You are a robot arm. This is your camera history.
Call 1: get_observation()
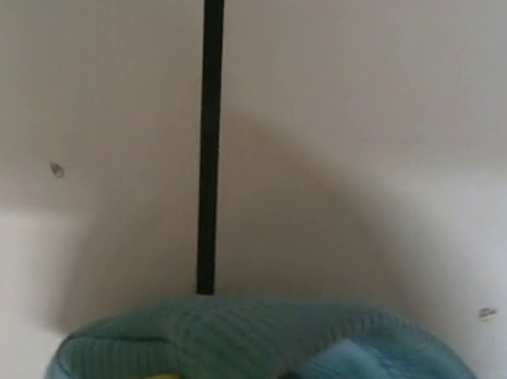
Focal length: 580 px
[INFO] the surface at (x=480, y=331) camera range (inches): 4.9
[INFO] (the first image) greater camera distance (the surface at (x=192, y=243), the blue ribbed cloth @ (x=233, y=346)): surface at (x=192, y=243)
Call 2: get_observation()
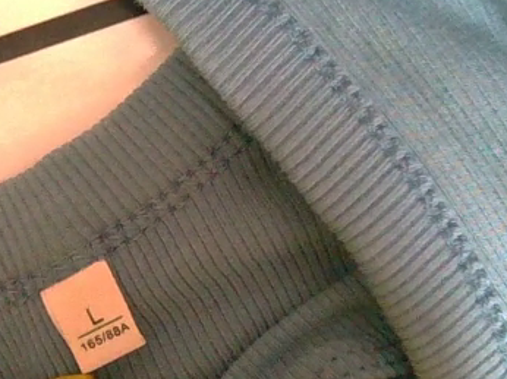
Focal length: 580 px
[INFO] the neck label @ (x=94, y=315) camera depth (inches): 3.4
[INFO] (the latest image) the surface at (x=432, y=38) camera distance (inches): 3.5
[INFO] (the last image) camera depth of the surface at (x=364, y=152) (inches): 3.3
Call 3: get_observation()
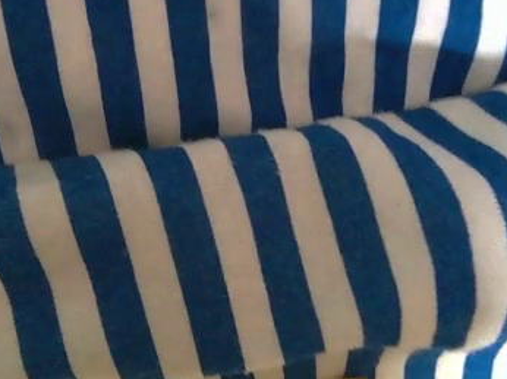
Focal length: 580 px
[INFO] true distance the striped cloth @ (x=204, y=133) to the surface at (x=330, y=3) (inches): 1.0
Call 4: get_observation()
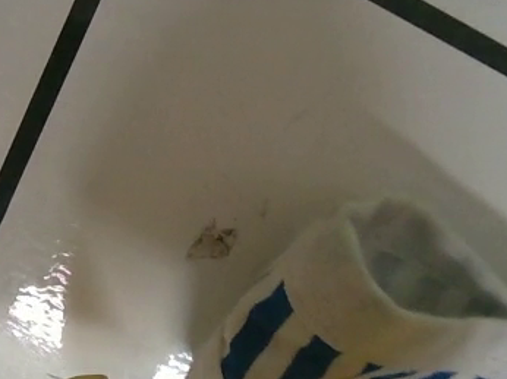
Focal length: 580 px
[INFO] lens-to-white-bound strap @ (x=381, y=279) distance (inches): 4.0
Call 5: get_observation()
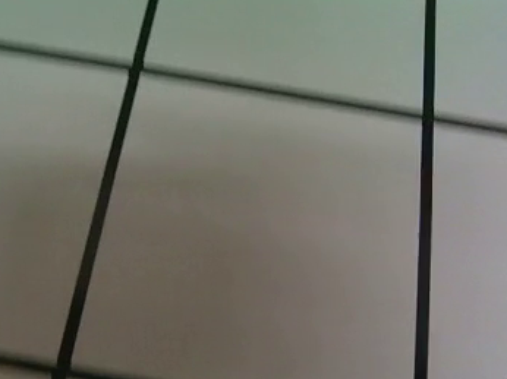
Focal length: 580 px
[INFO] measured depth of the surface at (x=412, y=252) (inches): 7.1
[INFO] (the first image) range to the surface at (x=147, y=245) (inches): 4.8
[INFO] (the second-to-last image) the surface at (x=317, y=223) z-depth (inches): 4.0
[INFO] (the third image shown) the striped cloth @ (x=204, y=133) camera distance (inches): 3.3
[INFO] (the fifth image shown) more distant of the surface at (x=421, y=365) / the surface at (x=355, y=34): surface at (x=355, y=34)
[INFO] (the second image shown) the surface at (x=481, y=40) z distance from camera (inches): 3.6
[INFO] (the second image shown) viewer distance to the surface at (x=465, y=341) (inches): 3.3
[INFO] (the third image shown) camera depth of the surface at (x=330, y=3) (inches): 3.2
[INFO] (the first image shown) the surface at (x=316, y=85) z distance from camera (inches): 4.5
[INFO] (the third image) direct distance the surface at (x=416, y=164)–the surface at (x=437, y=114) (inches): 0.4
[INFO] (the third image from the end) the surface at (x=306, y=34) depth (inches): 3.3
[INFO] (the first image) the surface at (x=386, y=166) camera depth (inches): 4.6
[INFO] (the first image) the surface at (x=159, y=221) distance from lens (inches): 4.8
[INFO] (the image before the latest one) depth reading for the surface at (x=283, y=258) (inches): 4.0
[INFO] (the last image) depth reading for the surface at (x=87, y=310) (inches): 6.4
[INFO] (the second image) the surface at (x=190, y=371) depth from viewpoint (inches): 3.5
